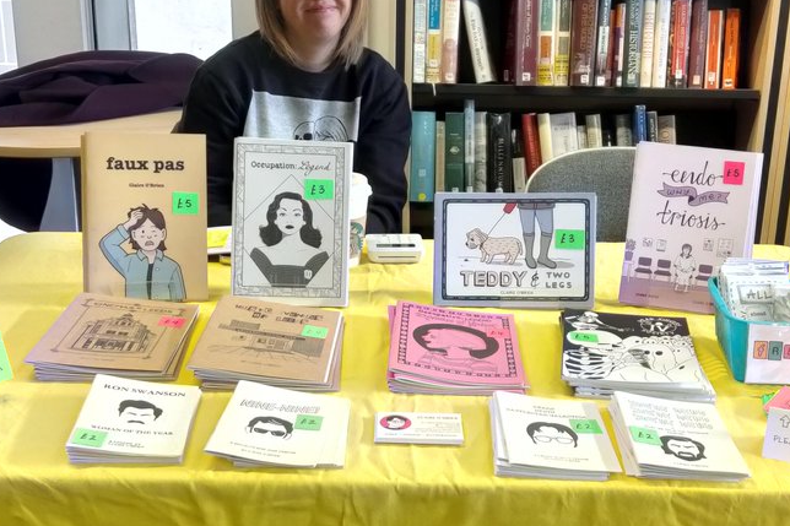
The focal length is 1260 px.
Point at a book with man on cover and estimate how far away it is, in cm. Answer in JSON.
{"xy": [145, 215], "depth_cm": 156.0}
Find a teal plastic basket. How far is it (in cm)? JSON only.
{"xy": [742, 326], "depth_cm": 142.1}
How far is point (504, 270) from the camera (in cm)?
158.1
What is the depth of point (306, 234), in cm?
156.8
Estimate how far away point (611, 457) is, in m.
1.29
